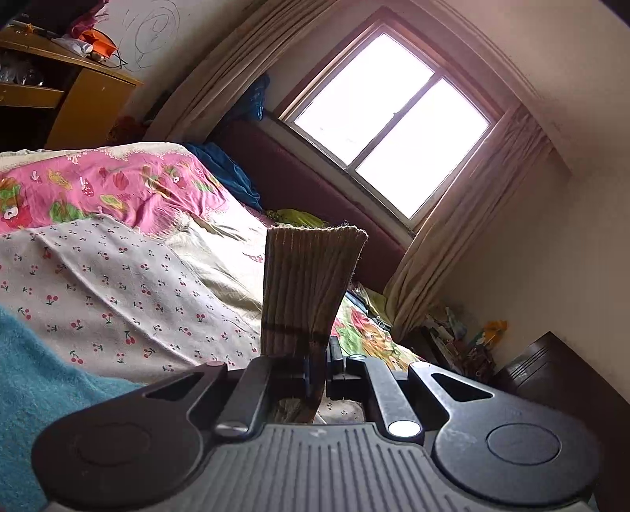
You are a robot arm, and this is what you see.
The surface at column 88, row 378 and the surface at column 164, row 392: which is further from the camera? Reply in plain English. The surface at column 88, row 378 is more distant.
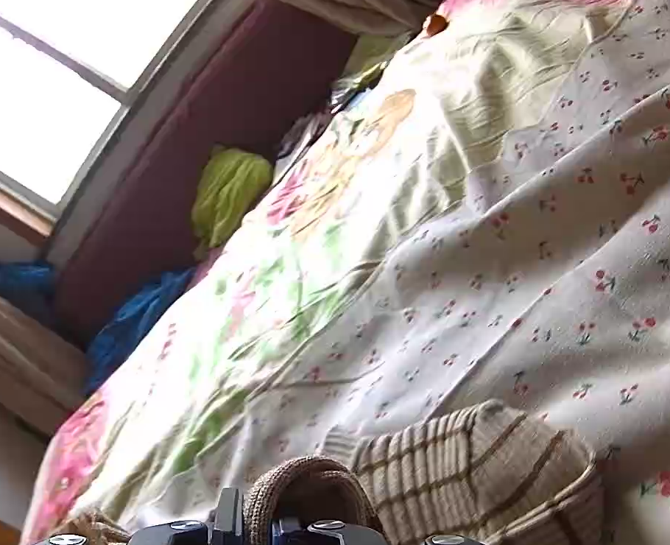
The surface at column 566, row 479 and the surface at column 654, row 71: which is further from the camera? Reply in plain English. The surface at column 654, row 71 is more distant.
